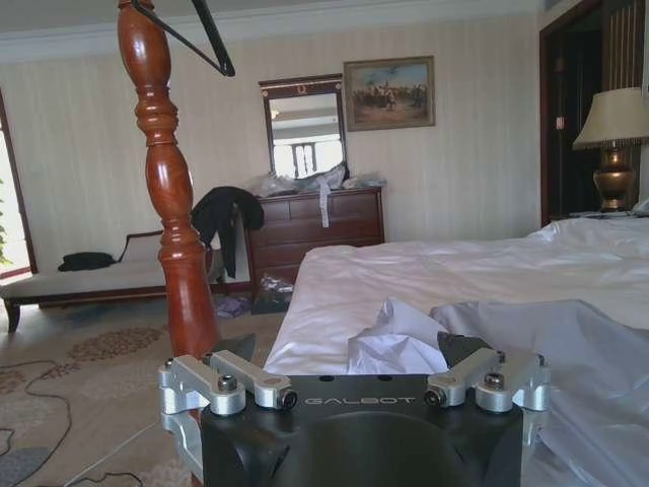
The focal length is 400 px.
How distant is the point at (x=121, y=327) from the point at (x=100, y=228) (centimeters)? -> roughly 124.6 cm
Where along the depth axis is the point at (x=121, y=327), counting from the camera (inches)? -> roughly 119.6 in
